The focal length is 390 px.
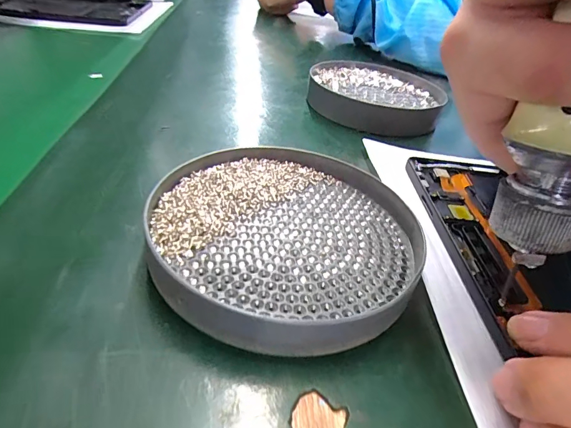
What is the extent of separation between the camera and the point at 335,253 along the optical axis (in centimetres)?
16.3

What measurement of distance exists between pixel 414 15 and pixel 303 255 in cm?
38.4

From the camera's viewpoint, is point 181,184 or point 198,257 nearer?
point 198,257

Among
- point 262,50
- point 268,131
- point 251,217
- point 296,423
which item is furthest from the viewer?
point 262,50

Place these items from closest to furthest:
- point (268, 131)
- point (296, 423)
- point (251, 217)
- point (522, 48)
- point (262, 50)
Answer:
point (522, 48)
point (296, 423)
point (251, 217)
point (268, 131)
point (262, 50)

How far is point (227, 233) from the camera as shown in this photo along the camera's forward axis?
16.3 cm

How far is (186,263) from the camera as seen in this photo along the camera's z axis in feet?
0.482

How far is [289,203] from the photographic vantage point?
0.188m

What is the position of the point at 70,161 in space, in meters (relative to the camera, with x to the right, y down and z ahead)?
(-0.115, -0.028, 0.211)

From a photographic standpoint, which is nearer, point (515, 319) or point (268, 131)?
point (515, 319)

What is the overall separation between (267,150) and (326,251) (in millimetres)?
72

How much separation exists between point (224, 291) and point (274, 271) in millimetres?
21

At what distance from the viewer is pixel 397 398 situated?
12.4 cm

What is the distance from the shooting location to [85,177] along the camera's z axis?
0.203 m

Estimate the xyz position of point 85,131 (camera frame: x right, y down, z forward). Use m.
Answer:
(-0.124, -0.051, 0.243)

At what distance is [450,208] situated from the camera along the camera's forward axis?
0.214m

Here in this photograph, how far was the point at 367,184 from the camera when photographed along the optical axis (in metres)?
0.199

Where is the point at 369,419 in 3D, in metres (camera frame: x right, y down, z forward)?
(0.025, 0.062, 0.117)

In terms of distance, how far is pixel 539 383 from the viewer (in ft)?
0.333

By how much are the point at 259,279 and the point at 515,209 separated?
0.295 feet

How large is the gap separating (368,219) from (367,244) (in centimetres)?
2.0

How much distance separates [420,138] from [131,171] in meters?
0.208
